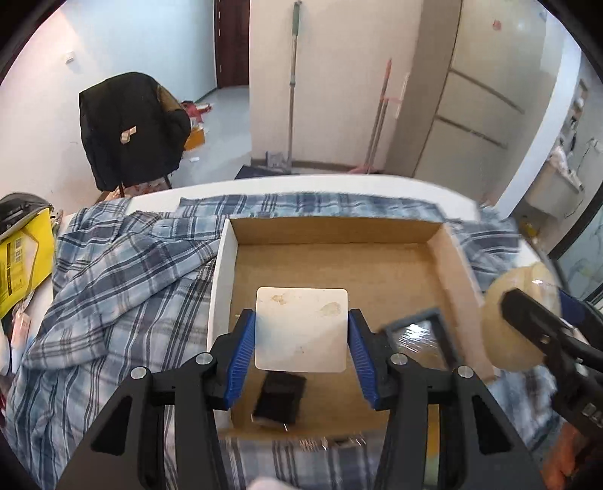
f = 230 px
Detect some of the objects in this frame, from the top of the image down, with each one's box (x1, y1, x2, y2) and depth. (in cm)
1. mop: [266, 0, 302, 173]; 151.1 cm
2. orange box: [184, 126, 205, 151]; 171.9 cm
3. cardboard box: [207, 217, 494, 439]; 23.5 cm
4. black square object: [384, 308, 464, 369]; 16.8 cm
5. black square object: [252, 371, 306, 426]; 13.2 cm

